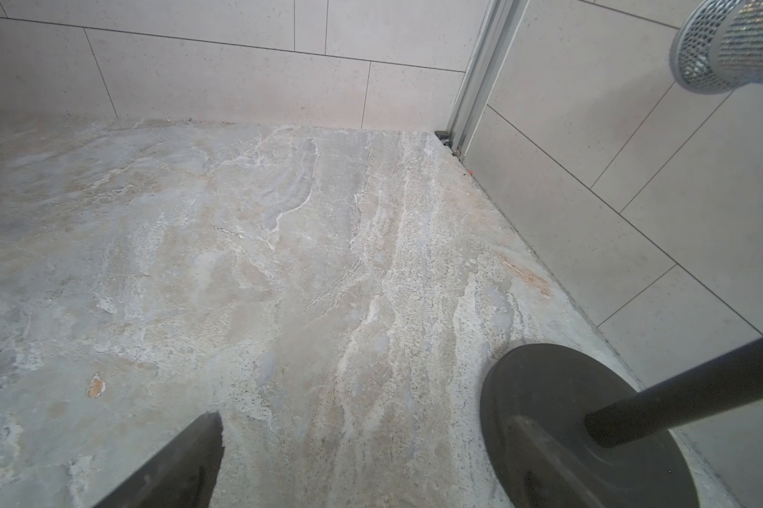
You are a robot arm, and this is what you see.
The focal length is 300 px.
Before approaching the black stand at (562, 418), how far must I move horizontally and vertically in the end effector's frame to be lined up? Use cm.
right by 11.2 centimeters and down by 6.2 centimeters
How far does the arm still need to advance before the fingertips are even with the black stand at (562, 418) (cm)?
5.1 centimeters
